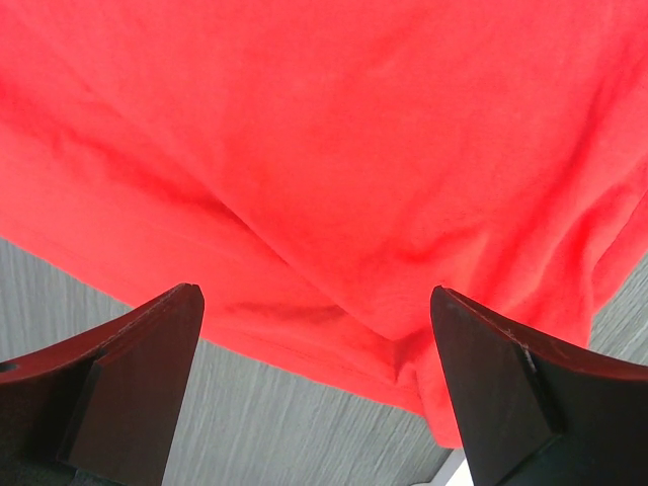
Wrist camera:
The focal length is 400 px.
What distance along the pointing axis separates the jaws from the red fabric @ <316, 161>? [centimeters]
9.6

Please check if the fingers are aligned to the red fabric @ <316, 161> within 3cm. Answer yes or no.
Yes.

